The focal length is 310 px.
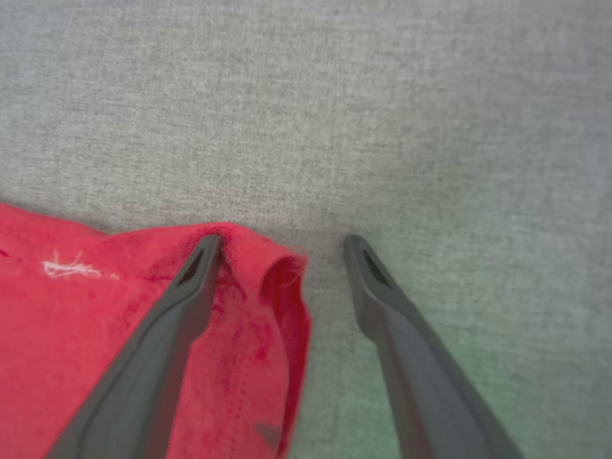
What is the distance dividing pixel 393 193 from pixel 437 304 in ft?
0.114

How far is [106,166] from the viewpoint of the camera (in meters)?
0.100

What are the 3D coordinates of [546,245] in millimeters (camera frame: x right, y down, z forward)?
(69, 5, 93)

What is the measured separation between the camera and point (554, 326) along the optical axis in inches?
3.64

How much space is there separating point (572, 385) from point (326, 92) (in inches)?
4.42

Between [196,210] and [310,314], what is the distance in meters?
0.049

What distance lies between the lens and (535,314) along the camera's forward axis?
9.3cm

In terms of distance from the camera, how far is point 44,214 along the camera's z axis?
0.331ft

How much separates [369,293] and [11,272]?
12.1 centimetres

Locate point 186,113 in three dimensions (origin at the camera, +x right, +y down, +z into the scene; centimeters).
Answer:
(-4.0, -3.9, 10.0)

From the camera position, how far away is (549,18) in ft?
0.316

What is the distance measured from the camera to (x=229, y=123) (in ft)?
0.324

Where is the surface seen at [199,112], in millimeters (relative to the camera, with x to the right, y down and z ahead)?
(-35, -39, 100)

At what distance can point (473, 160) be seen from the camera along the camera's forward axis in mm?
95

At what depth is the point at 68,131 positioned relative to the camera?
102mm

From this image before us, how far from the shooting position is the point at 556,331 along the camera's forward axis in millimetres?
92

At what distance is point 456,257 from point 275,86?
7.6 cm

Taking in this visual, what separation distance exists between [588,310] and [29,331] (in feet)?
0.580
